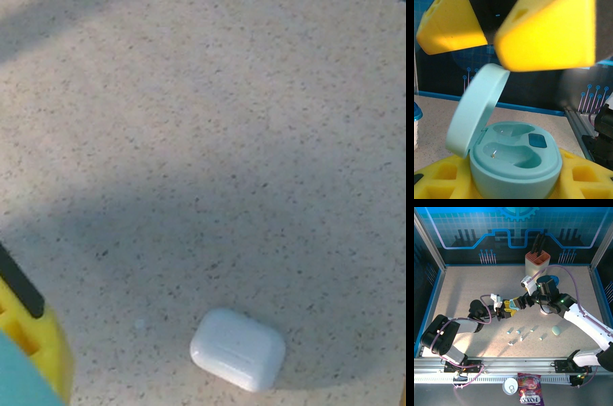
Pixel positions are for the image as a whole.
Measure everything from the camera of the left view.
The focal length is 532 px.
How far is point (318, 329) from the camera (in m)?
0.369
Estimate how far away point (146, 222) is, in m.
0.429
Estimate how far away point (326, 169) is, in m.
0.440
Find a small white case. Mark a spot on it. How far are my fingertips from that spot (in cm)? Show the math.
Where the fingertips would meet: pixel (158, 391), depth ~ 9.3 cm
Small white case: pixel (237, 349), depth ~ 34.6 cm
Forward = object depth - fingertip depth = 34.6 - 9.3 = 25.3 cm
Right of the fingertips ~ 5.5 cm
Down from the fingertips ~ 6.7 cm
Total distance = sqrt(forward**2 + right**2 + down**2) = sqrt(25.3**2 + 5.5**2 + 6.7**2) = 26.7 cm
